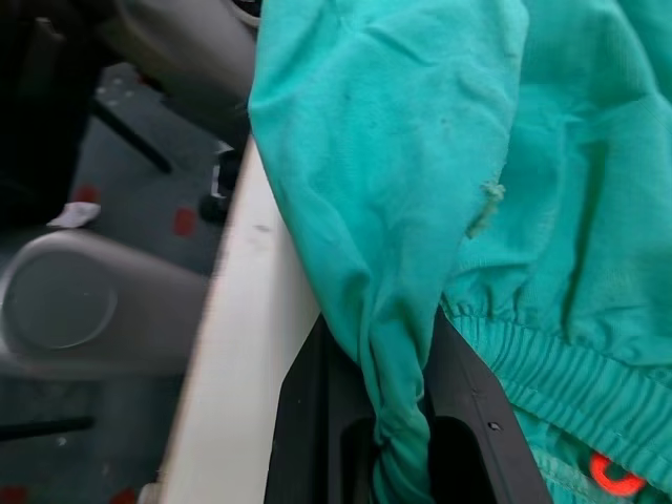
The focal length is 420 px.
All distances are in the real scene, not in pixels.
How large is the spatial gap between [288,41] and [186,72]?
12.06 inches

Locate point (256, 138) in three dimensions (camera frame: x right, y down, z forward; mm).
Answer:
(-17, -25, 91)

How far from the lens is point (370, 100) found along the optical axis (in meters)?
0.087

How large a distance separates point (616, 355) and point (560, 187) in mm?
42

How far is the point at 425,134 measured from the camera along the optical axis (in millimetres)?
78

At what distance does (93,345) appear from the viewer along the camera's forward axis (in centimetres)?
27.7

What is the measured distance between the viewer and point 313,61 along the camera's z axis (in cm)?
9.7

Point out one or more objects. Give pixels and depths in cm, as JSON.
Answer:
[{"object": "elastic waistband", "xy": [557, 378], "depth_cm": 9.5}]

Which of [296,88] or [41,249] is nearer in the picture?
[296,88]

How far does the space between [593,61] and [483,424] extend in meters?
0.095

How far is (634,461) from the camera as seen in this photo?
0.089 m

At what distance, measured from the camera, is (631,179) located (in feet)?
0.315

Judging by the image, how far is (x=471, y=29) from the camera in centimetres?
8.8

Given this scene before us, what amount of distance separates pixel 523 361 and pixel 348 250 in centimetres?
5.5

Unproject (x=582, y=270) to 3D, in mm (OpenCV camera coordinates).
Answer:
(60, 4, 99)

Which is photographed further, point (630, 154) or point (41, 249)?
point (41, 249)

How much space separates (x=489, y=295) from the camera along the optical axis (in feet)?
0.325

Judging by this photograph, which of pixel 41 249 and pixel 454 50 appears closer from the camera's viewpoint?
pixel 454 50
